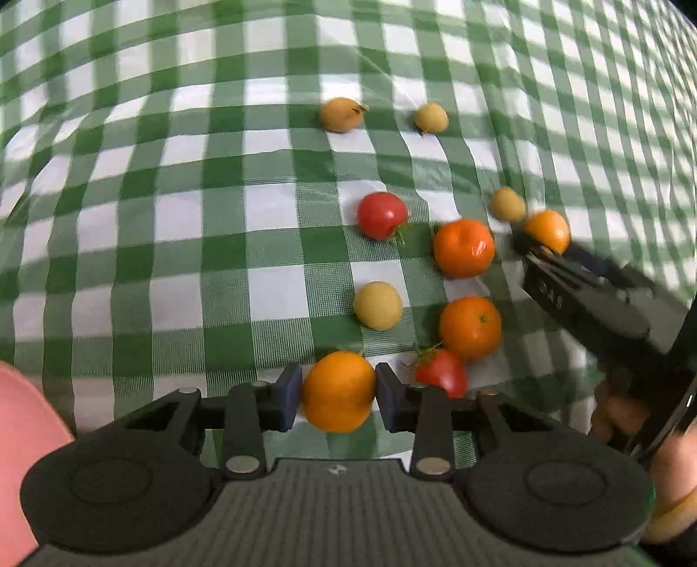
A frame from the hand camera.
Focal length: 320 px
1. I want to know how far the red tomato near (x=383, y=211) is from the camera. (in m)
0.183 metres
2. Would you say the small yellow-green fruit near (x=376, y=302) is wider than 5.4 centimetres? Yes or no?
No
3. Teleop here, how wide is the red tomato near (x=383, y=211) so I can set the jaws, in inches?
1.0 inches
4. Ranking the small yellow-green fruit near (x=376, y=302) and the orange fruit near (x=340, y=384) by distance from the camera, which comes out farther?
The small yellow-green fruit
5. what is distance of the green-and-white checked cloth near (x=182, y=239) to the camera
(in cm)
17.8 centimetres
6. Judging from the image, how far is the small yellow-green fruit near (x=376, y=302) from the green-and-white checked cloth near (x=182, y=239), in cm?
12.0 centimetres
